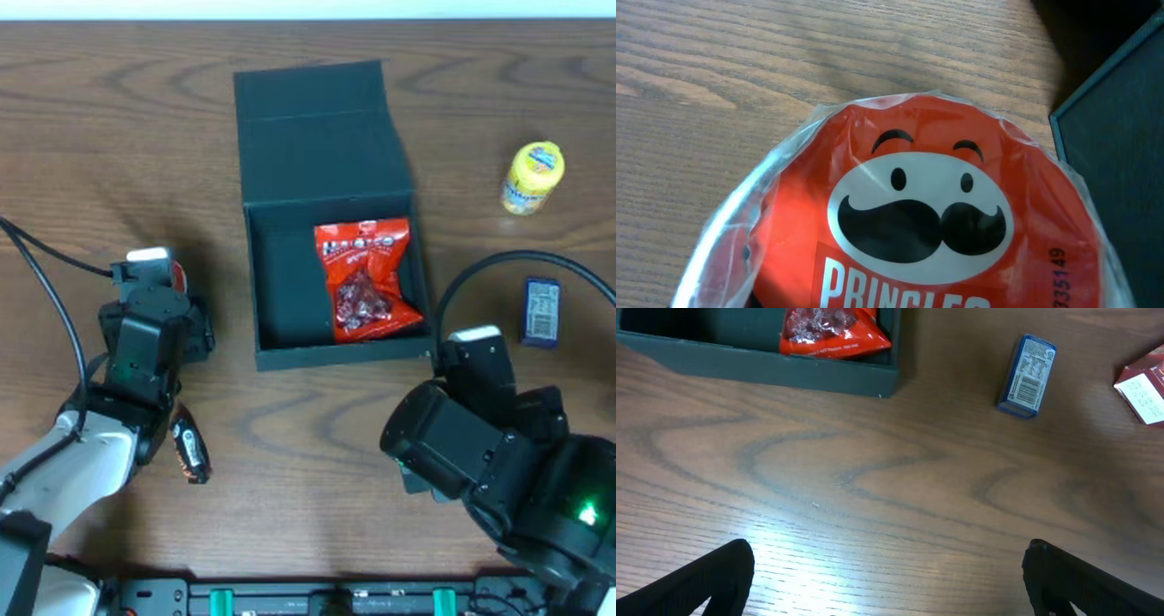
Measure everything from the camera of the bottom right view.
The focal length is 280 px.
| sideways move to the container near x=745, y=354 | 10.4 cm left |
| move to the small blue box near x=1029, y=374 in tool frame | 14.1 cm right, 3.4 cm up, 21.7 cm forward |
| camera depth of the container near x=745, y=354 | 20.0 cm |
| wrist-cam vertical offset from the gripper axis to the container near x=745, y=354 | 5.8 cm up |
